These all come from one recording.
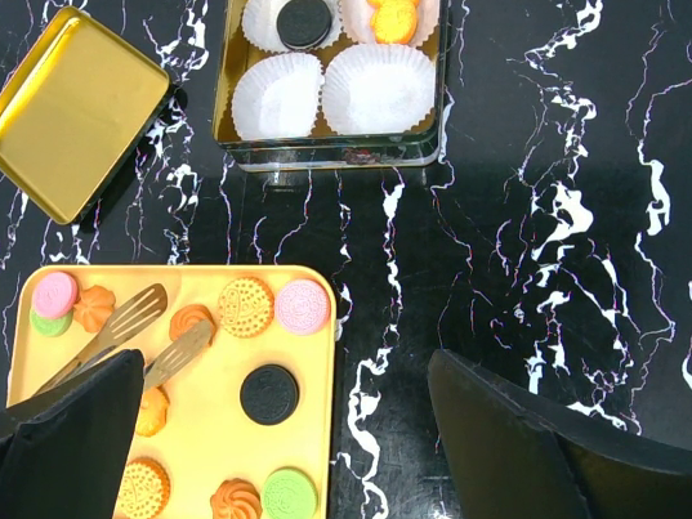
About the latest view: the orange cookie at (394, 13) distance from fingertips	34.8 centimeters.
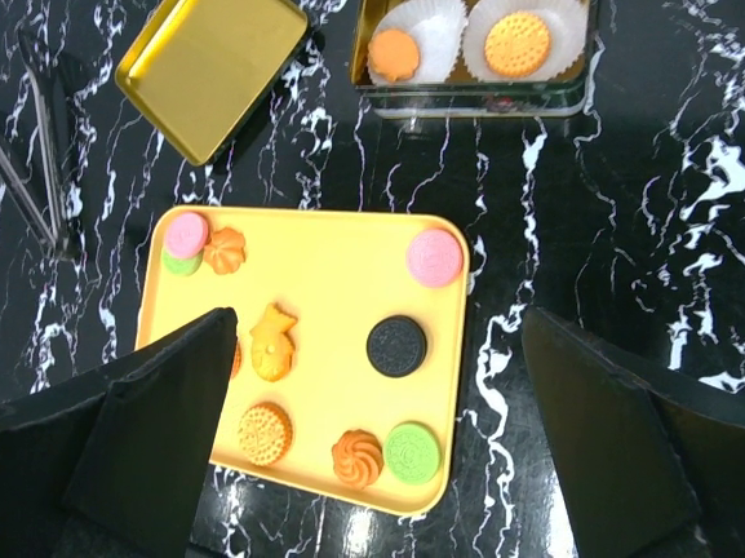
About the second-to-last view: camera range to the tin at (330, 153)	38.4 centimeters.
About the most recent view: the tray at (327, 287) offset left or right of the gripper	Left: 4.4 centimeters.
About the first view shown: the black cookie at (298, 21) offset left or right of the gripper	Right: 1.0 centimeters.
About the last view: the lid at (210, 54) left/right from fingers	Left: 16.9 centimeters.
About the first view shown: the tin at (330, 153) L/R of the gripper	Right.
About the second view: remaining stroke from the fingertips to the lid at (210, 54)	39.5 centimeters.
